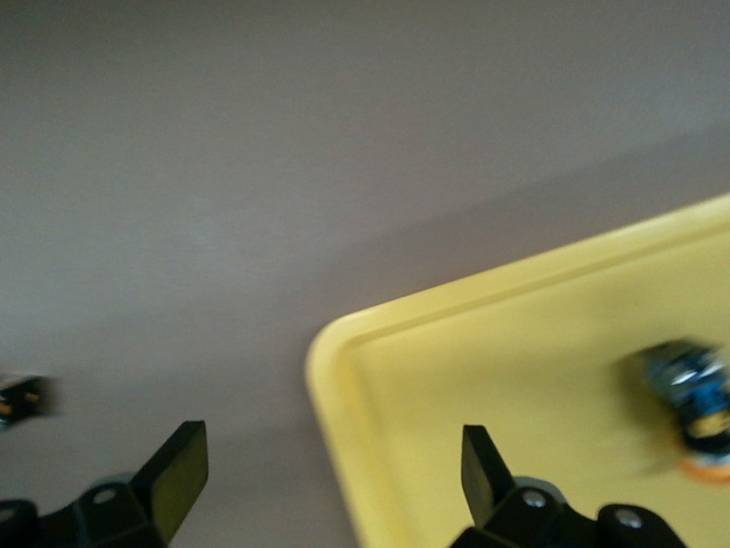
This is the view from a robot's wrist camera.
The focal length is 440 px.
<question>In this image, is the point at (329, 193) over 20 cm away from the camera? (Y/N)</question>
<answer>Y</answer>
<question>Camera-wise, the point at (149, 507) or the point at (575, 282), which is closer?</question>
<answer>The point at (149, 507)</answer>
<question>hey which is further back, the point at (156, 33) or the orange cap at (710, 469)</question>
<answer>The point at (156, 33)</answer>
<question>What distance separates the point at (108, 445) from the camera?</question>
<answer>32 cm</answer>
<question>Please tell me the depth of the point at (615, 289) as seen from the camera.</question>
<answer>27 cm</answer>
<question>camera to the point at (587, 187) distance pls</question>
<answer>27 cm</answer>
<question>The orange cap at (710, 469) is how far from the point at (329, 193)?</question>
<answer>28 cm</answer>
